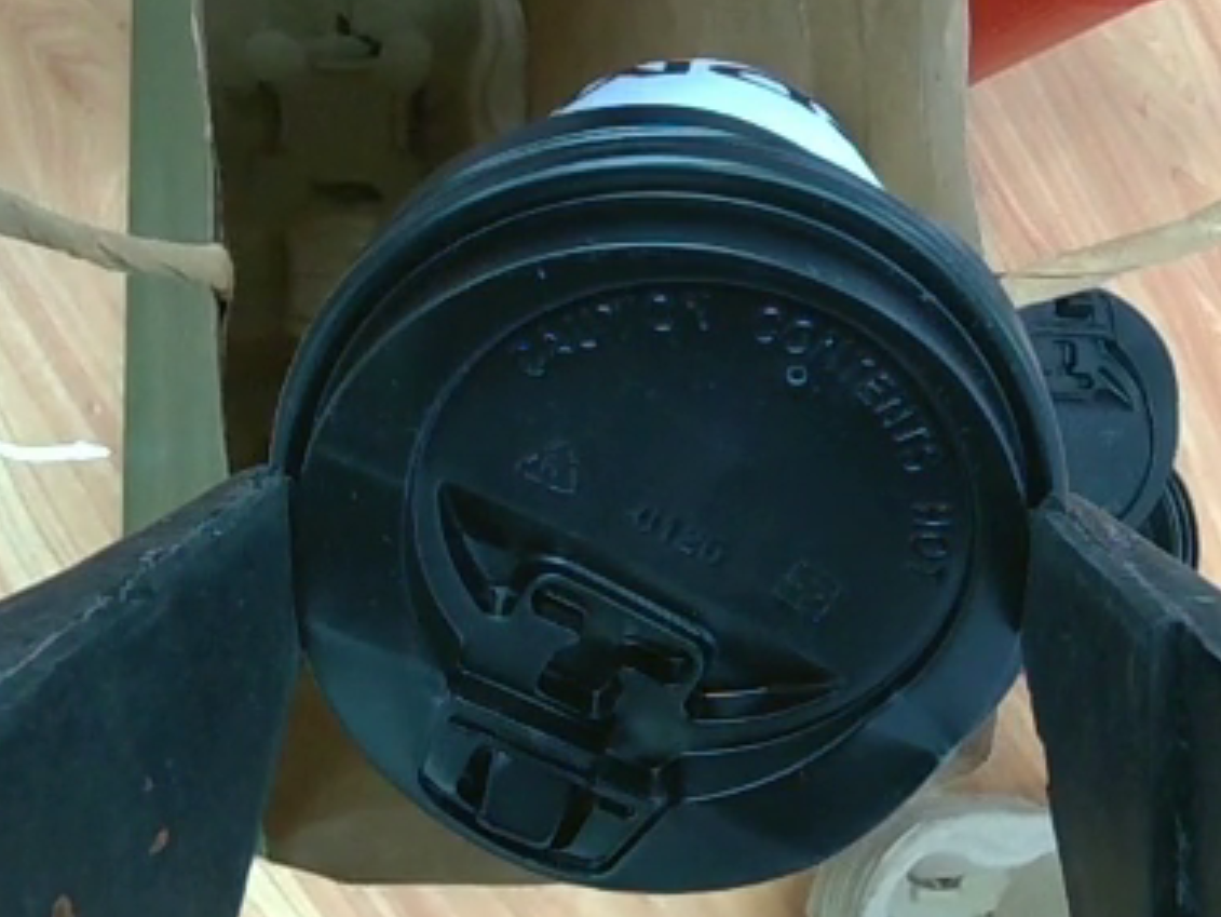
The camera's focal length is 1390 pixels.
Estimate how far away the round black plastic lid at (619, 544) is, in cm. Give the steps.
True size ≈ 8.1 cm
Opposite edges: (394, 786), (922, 220)
Apparent size = √((922 - 394)² + (786 - 220)²) = 774 px
Depth = focal length × true size / apparent size = 1390 × 8.1 / 774 = 14.5 cm
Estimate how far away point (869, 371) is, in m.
0.136
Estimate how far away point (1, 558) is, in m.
0.400
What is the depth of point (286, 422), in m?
0.141
